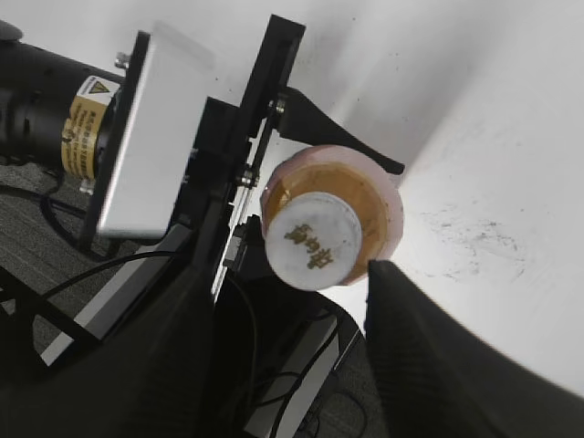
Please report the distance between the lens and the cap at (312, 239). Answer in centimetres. 14.0 centimeters
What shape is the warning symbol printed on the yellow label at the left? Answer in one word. Triangle
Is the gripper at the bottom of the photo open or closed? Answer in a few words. It is open
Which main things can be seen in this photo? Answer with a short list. Robot arm, gripper, capped bottle, white surface, cables
